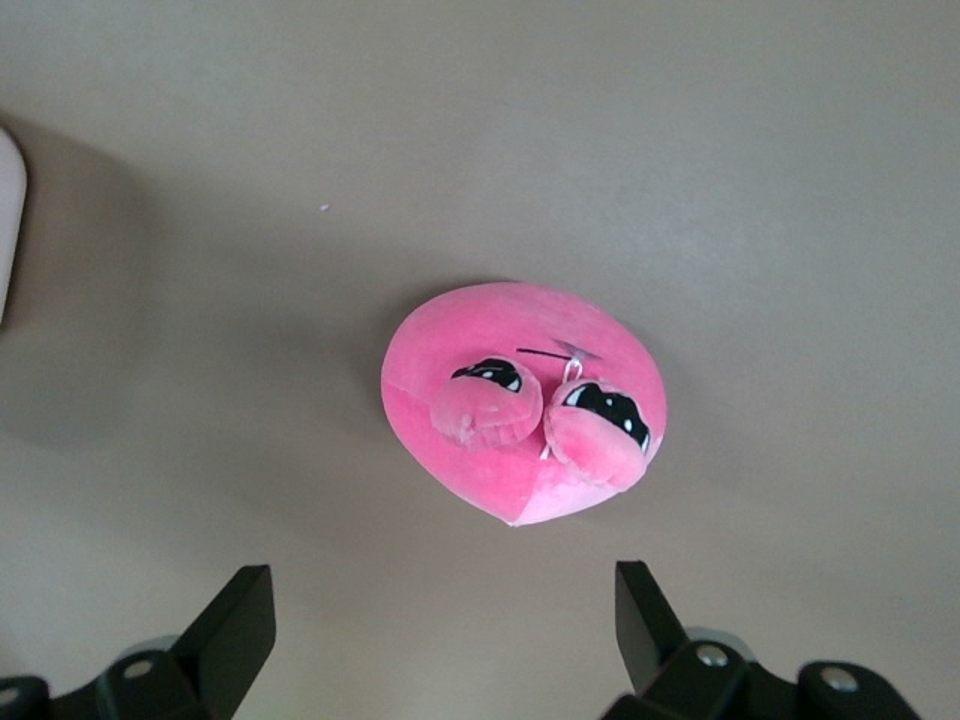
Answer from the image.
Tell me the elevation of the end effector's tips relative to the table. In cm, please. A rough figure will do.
30
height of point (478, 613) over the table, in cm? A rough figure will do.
0
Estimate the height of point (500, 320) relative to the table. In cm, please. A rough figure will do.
11
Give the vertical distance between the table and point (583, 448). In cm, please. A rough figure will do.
18
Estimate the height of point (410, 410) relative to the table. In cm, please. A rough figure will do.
11
